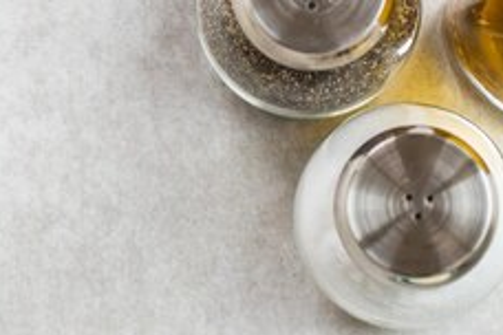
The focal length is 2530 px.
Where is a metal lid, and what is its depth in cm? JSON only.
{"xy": [415, 206], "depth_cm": 83.4}
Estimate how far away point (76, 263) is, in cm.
86.6
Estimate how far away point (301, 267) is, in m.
0.870
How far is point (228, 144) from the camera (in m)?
0.868
